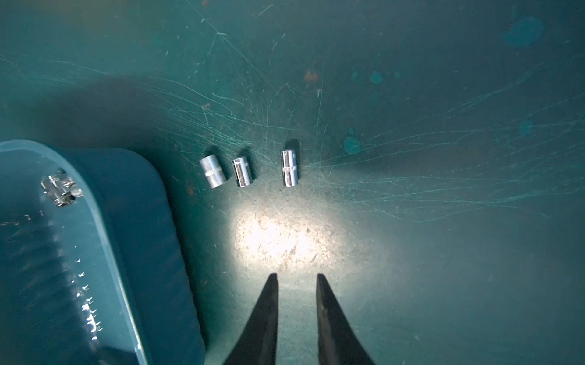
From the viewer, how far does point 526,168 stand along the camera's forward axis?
0.436 feet

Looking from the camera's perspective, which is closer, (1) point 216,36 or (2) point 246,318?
(1) point 216,36

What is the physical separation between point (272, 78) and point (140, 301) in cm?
16.6

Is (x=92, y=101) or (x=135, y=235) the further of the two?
(x=92, y=101)

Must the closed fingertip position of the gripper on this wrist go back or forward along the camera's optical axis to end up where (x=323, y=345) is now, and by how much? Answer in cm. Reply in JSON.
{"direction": "back", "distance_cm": 2.1}

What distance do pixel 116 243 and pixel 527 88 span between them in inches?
10.42

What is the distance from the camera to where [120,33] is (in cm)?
16.5

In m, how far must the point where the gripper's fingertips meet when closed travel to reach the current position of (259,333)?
0.03

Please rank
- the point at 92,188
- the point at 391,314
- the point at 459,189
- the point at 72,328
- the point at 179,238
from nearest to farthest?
the point at 92,188, the point at 459,189, the point at 391,314, the point at 179,238, the point at 72,328

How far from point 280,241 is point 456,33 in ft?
0.59

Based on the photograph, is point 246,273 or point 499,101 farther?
point 246,273

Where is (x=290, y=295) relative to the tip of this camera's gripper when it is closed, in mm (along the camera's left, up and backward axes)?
(1, -45, -82)

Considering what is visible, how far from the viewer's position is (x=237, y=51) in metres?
0.15

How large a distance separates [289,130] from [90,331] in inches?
11.77

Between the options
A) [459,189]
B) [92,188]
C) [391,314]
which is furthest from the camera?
[391,314]

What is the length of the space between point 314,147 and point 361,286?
0.11m

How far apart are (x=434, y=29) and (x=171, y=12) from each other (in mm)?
186

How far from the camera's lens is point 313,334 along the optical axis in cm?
18.1

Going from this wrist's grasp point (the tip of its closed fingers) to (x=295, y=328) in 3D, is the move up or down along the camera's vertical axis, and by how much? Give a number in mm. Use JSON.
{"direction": "down", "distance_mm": 76}

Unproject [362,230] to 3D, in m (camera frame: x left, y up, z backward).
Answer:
(-0.055, -0.038, -0.158)

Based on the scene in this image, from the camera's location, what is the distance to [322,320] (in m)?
0.08

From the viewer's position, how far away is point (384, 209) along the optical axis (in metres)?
0.15

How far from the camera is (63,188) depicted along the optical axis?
7.55 inches

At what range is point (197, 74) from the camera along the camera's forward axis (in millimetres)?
160

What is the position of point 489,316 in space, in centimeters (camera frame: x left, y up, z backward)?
(-14.8, -9.7, -15.2)

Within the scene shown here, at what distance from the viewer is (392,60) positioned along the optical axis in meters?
0.14

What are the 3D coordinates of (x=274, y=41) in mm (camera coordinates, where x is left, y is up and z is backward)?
(12, 90, -147)
